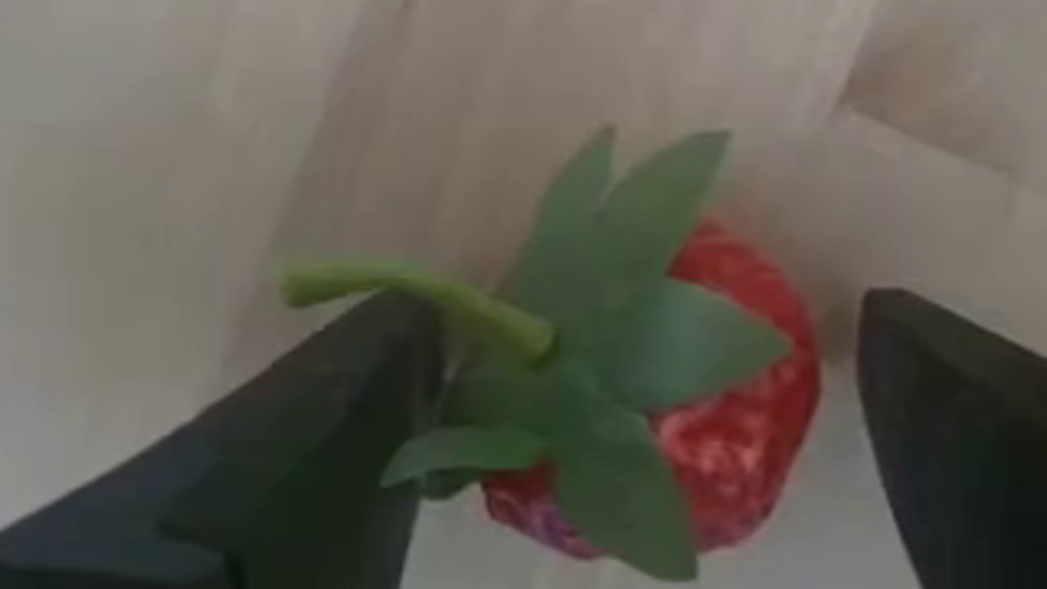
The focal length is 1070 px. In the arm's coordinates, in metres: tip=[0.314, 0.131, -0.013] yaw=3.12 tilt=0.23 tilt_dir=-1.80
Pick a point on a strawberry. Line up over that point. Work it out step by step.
Strawberry: pixel (652, 400)
Where the gripper would land: (634, 371)
Error right in the image ~ 0.001 m
Error up in the image ~ 0.001 m
Image right, in the arm's axes = (cos(yaw), sin(yaw)) = (cos(3.12), sin(3.12)) = (-1.000, 0.022)
Image up, in the arm's axes = (-sin(yaw), cos(yaw)) = (-0.022, -1.000)
Move = error right * image right + error up * image up = 0.001 * (-1.000, 0.022) + 0.001 * (-0.022, -1.000) = (-0.001, -0.001) m
New position = tip + move = (0.314, 0.131) + (-0.001, -0.001) = (0.313, 0.130) m
Distance to move = sqrt((-0.001)**2 + (-0.001)**2) = 0.001 m
Already lined up (within 0.02 m)? 0.001 < 0.02, so yes
